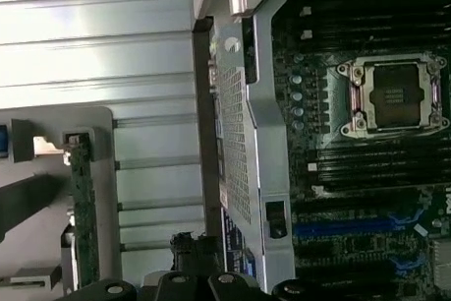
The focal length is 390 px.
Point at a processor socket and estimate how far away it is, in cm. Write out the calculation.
Position in the image: (393, 90)
Endpoints: (349, 98), (441, 94)
Span in the image = √((441 - 349)² + (98 - 94)²) = 92 px
Physical span ≈ 8.5 cm
Depth = focal length · physical span / span in the image = 390 · 8.5 / 92 = 36.0 cm
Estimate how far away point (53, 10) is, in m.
0.365
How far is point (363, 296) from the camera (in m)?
0.359
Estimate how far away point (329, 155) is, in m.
0.352
